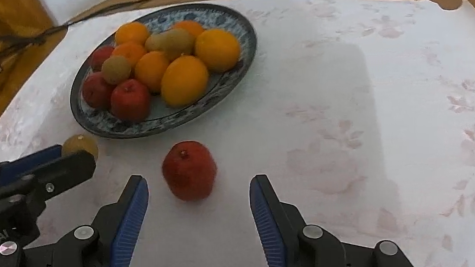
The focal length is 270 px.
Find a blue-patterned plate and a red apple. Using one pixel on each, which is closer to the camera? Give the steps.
Blue-patterned plate: pixel (164, 118), depth ≈ 19.7 cm
Red apple: pixel (189, 169), depth ≈ 13.6 cm
Compare the depths: 13.6 < 19.7
Closer: red apple
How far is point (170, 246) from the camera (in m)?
0.140
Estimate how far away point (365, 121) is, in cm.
15.3
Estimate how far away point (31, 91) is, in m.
0.298
